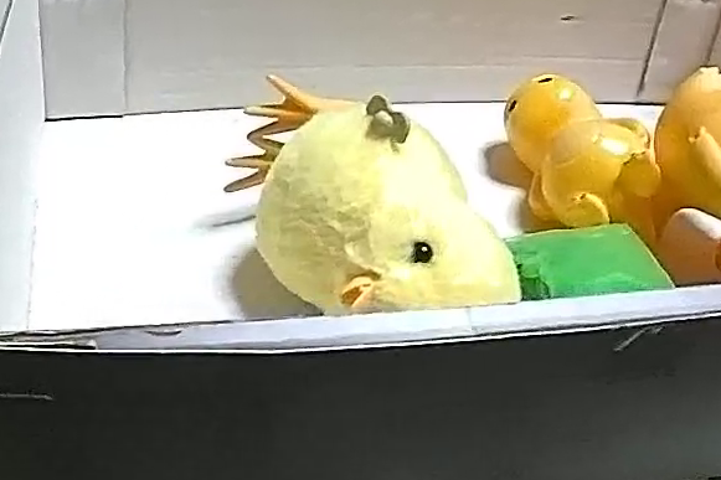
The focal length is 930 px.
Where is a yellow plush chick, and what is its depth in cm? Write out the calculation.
Location: (377, 226)
Edges: (256, 210), (467, 198)
Span in pixels = √((467 - 256)² + (210 - 198)²) = 211 px
Real span ≈ 5.4 cm
Distance = focal length · real span / span in pixels = 930 · 5.4 / 211 = 23.8 cm
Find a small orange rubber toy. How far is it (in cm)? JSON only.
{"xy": [576, 151], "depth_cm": 26.4}
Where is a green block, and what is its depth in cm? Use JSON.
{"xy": [595, 263], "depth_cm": 23.8}
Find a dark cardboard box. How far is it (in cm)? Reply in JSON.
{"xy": [458, 412], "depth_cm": 17.8}
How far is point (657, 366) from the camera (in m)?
0.175
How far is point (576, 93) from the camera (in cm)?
28.3
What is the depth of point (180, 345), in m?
0.158
